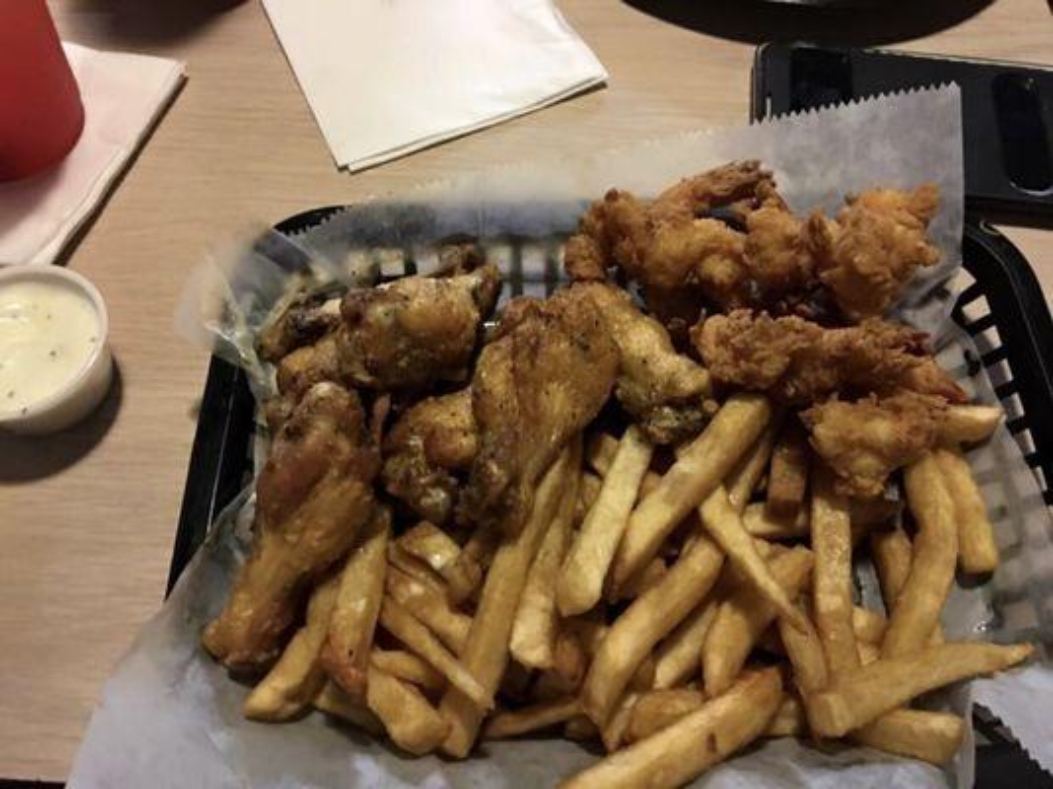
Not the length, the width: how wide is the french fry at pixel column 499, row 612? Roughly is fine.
1 cm

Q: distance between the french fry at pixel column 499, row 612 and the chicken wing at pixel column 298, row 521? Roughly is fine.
7 cm

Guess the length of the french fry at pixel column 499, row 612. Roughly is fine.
10 cm

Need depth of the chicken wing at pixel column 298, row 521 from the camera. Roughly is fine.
49 cm

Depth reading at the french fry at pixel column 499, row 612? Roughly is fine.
48 cm

